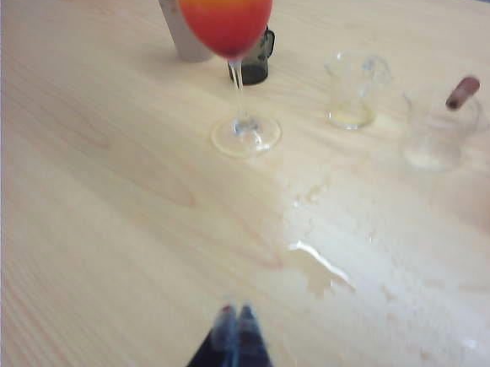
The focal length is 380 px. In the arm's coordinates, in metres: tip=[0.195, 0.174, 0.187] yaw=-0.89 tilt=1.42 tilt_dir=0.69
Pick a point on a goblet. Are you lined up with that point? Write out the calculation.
Goblet: pixel (228, 13)
Spot straight below the gripper: below the image
Offset right in the image ≈ -0.030 m
Offset up in the image ≈ 0.236 m
Image right, in the arm's axes = (cos(yaw), sin(yaw)) = (cos(-0.89), sin(-0.89)) = (0.629, -0.777)
Image up, in the arm's axes = (-sin(yaw), cos(yaw)) = (0.777, 0.629)
Move = offset right · image right + offset up · image up = -0.030 · (0.629, -0.777) + 0.236 · (0.777, 0.629) = (0.165, 0.172) m
Goal = tip + move = (0.195, 0.174) + (0.165, 0.172) = (0.360, 0.346) m
Distance to move = √(0.165² + 0.172²) = 0.238 m
Lined up (within 0.02 m)? 0.238 ≥ 0.02, so no
